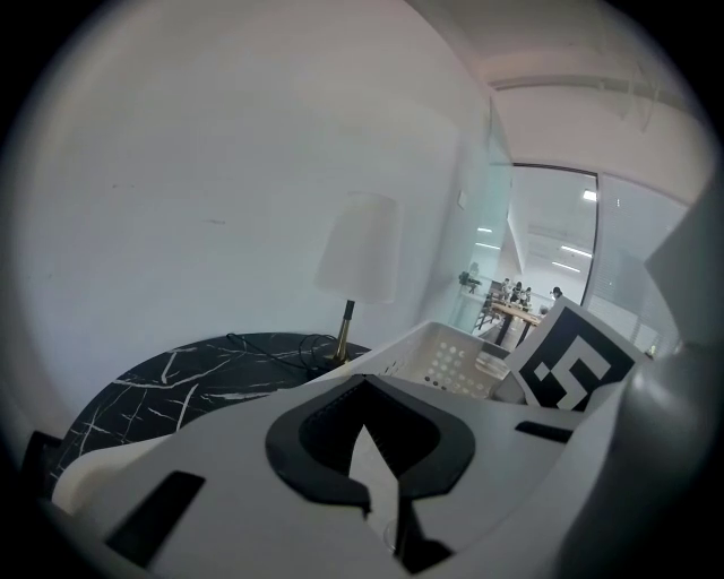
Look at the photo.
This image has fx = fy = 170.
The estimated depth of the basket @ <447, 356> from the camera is 235 mm.
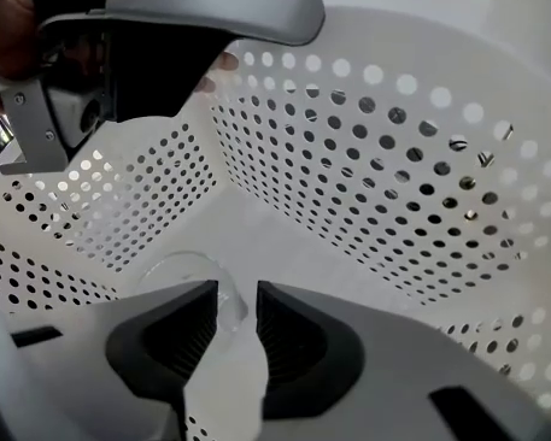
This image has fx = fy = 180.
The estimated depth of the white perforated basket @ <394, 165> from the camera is 98 mm.
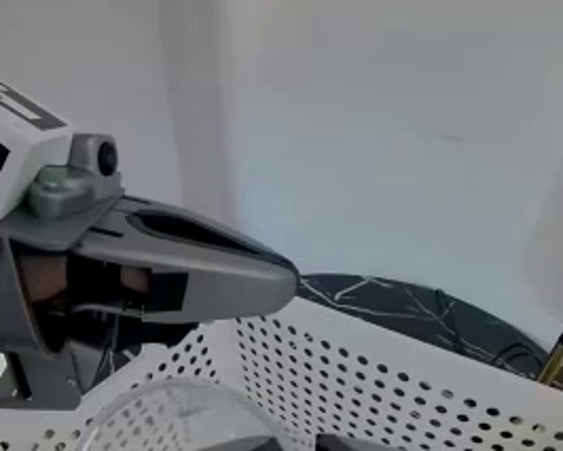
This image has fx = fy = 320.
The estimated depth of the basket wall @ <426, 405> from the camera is 187 mm.
